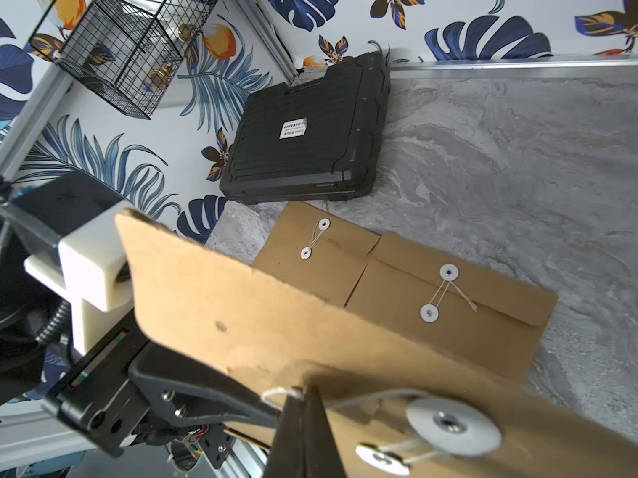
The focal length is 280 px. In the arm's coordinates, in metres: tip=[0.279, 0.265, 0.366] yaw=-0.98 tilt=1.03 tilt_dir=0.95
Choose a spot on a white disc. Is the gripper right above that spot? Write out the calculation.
White disc: pixel (389, 463)
Going straight down, the gripper lands at: (440, 398)
Error right in the image ≈ 0.009 m (measured parallel to the ground, though from here the point appears left of the landing spot)
Error up in the image ≈ -0.023 m
Image right, in the arm's axes = (cos(yaw), sin(yaw)) = (cos(-0.98), sin(-0.98)) = (0.557, -0.830)
Image up, in the arm's axes = (-sin(yaw), cos(yaw)) = (0.830, 0.557)
Move = error right · image right + error up · image up = 0.009 · (0.557, -0.830) + (-0.023) · (0.830, 0.557) = (-0.014, -0.020) m
New position = tip + move = (0.279, 0.265) + (-0.014, -0.020) = (0.265, 0.245) m
Distance to move = √((-0.014)² + (-0.020)²) = 0.024 m
Lined up (within 0.02 m)? 0.024 ≥ 0.02, so no
